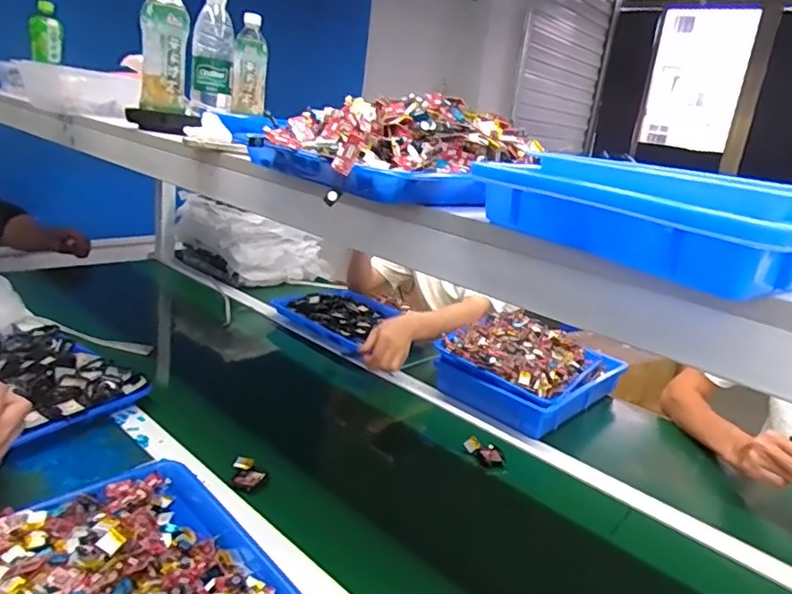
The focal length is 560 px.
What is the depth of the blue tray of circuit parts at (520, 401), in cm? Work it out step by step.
Opposite edges: (444, 335), (592, 405)
Physical size ≈ 32.2 cm
Apparent size = √((592 − 444)² + (405 − 335)²) = 164 px
Distance = focal length × physical size / apparent size = 560 × 32.2 / 164 = 110.0 cm
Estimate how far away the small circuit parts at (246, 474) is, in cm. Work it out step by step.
Opposite edges: (230, 478), (267, 478)
Physical size ≈ 5.0 cm
Apparent size = 267 − 230 = 37 px
Distance = focal length × physical size / apparent size = 560 × 5.0 / 37 = 75.7 cm
